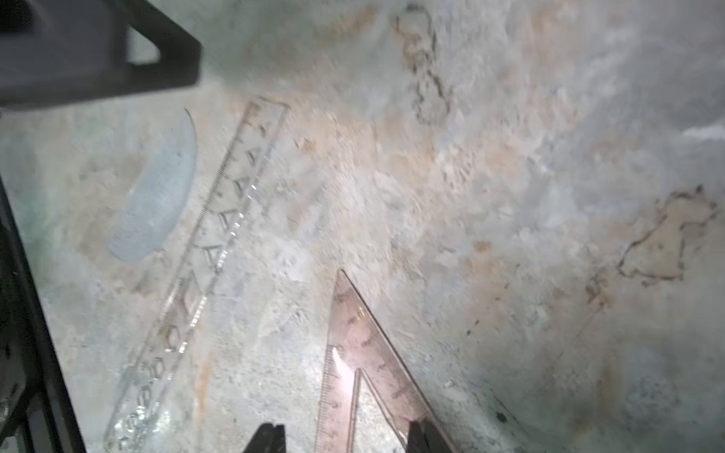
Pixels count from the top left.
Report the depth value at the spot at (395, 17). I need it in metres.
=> 0.159 metres
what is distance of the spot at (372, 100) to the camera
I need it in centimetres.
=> 15.5 centimetres
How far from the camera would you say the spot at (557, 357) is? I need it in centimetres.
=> 10.8 centimetres
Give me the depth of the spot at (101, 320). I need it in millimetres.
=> 229 millimetres
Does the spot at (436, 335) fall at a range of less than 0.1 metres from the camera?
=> Nope
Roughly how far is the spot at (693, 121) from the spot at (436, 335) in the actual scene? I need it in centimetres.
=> 9.0 centimetres
